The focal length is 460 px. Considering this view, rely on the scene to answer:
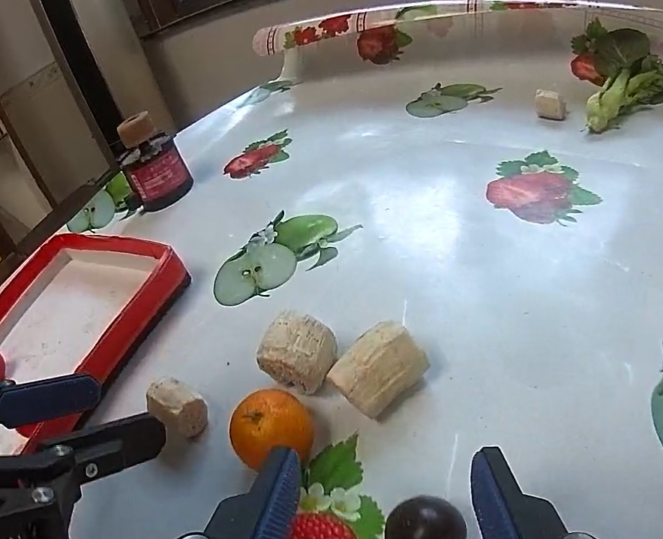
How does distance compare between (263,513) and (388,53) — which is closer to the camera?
(263,513)

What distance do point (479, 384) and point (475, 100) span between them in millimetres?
323

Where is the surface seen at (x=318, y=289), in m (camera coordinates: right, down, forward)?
(-0.007, 0.011, 0.262)

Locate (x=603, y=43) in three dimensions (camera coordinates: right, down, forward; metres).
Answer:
(0.272, -0.251, 0.384)

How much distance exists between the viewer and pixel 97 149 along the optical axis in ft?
6.731

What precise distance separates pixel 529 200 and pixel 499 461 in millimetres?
209

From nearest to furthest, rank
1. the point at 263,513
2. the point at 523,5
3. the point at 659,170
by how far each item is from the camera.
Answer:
the point at 263,513, the point at 659,170, the point at 523,5

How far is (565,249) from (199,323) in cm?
21.7

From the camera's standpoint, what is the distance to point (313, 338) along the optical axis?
0.651 ft

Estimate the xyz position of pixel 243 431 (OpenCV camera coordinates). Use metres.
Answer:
(-0.036, 0.062, 0.171)

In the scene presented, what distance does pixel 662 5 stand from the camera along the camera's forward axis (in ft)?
2.523

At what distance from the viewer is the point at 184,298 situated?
0.977 ft

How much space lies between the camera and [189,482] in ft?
0.622

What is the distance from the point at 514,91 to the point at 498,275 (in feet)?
0.895

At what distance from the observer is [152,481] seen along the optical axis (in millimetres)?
195

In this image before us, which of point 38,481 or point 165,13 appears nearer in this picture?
point 38,481

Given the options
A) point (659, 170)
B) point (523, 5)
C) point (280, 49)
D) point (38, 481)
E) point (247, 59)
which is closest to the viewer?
point (38, 481)

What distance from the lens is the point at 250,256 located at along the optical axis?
1.019ft

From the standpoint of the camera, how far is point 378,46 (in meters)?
0.538

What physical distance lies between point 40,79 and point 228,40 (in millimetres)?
987

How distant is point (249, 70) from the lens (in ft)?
5.667

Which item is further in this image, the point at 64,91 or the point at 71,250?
the point at 64,91

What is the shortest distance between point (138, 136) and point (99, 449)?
0.319 meters
